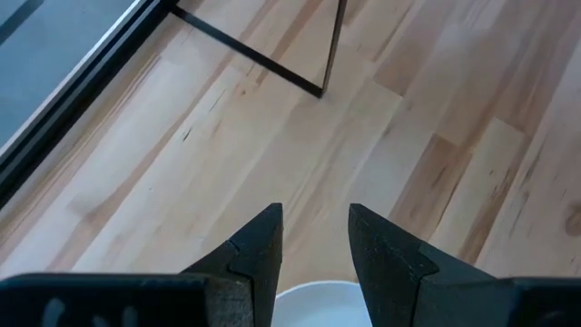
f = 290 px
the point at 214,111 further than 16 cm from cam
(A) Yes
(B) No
A
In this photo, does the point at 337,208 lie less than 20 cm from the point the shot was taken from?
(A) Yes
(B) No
B
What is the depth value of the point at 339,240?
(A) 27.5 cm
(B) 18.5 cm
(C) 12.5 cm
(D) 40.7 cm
A
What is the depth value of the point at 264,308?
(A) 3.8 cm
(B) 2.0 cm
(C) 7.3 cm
C
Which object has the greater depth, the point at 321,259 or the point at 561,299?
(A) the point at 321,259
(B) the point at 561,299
A
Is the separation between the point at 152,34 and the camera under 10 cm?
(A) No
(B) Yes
A
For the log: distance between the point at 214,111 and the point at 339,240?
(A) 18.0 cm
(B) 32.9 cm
A
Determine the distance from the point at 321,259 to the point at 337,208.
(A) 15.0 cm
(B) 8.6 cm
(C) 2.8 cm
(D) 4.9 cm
D
